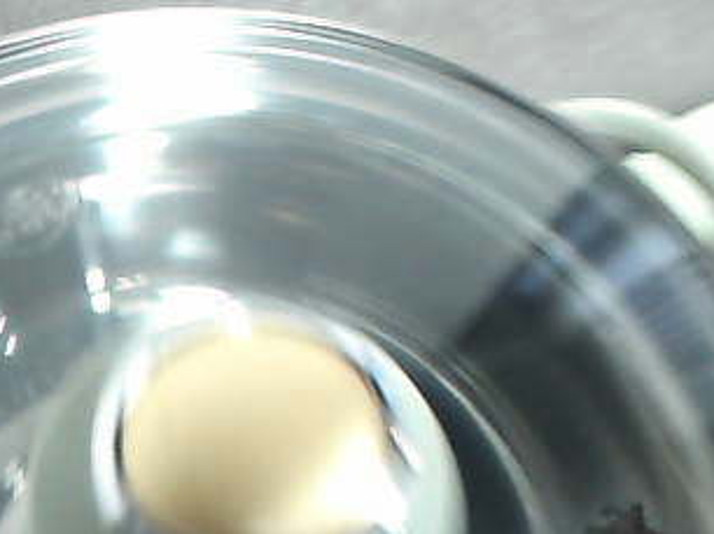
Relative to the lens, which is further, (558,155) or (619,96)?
(619,96)

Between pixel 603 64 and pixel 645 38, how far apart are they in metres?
0.023

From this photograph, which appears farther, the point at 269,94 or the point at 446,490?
the point at 269,94

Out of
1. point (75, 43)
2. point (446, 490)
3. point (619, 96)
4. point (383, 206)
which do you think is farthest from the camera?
point (619, 96)

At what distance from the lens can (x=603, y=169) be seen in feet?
0.819

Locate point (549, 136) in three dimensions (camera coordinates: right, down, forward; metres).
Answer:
(0.044, -0.030, 0.251)

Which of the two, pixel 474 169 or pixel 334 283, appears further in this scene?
pixel 334 283

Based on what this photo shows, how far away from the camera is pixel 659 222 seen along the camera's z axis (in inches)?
9.60

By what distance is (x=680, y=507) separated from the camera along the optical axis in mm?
232

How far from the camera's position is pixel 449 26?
17.38 inches

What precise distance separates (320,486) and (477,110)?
0.128 m

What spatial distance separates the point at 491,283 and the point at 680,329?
0.046 meters

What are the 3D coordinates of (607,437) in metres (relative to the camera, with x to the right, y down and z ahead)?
(0.058, 0.040, 0.248)

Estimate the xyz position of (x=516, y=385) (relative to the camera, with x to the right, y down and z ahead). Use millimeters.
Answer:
(40, 30, 266)

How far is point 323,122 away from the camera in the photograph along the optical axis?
10.04 inches

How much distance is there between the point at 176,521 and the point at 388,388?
0.125ft

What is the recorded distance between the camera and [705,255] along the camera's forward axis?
0.243 m

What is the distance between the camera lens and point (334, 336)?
0.532 ft

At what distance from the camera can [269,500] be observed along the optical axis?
146 millimetres

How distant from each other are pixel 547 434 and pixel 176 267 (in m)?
0.103

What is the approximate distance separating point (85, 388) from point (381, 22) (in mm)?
305

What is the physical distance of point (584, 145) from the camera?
0.252 metres

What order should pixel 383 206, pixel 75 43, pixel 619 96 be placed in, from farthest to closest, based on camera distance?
pixel 619 96
pixel 383 206
pixel 75 43
